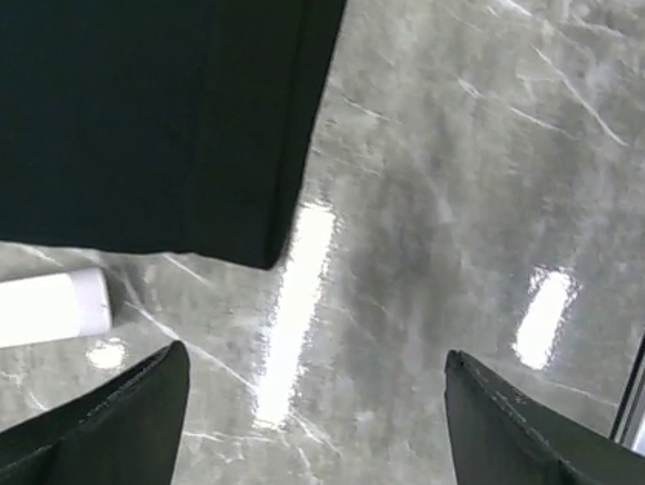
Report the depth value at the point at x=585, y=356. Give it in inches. 9.9
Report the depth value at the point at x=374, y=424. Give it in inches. 10.5
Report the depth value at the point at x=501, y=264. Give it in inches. 10.1
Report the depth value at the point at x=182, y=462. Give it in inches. 11.2
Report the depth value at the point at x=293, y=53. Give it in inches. 10.4
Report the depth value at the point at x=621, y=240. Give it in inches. 9.7
